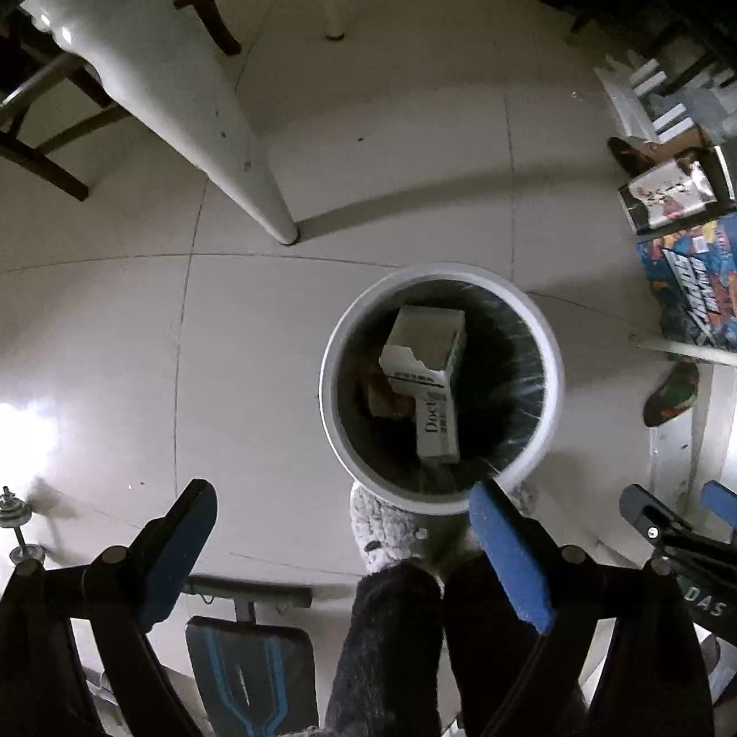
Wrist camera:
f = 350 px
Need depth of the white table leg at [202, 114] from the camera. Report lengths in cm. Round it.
About 18 centimeters from the camera.

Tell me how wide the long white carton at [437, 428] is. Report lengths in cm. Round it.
It measures about 5 centimeters.

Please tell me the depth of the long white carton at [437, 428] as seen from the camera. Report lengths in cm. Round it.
I'd estimate 40 centimeters.

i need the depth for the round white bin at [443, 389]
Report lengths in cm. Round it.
It's 38 centimeters away.

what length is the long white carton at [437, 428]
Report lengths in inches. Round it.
My estimate is 3 inches.

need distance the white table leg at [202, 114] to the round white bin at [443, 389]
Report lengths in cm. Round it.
My estimate is 36 centimeters.

